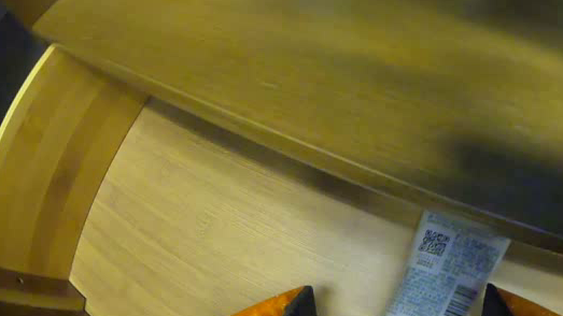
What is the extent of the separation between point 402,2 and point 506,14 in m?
0.030

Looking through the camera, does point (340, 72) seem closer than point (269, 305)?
Yes

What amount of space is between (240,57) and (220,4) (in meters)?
0.034

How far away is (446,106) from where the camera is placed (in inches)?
2.73

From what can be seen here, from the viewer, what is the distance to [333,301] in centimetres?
16.9

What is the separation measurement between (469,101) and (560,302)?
0.151 meters

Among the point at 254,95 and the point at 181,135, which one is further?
the point at 181,135

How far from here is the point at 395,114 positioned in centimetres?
7.2

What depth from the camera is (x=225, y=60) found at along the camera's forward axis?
9.6 cm

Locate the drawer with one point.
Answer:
(37, 175)

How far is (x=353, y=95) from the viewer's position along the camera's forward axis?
0.078 m

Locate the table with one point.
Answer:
[467, 68]

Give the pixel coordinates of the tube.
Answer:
[430, 299]

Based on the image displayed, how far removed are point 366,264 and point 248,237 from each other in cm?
6.8

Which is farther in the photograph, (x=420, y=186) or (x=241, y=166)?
(x=241, y=166)

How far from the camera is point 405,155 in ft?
0.223

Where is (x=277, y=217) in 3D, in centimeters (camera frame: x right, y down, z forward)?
(-0.4, 3.8, 19.5)

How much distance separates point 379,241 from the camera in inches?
6.80

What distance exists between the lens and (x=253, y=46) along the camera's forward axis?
9.5 cm

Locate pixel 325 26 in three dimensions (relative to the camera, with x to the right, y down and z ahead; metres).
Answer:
(0.010, -0.041, 0.090)
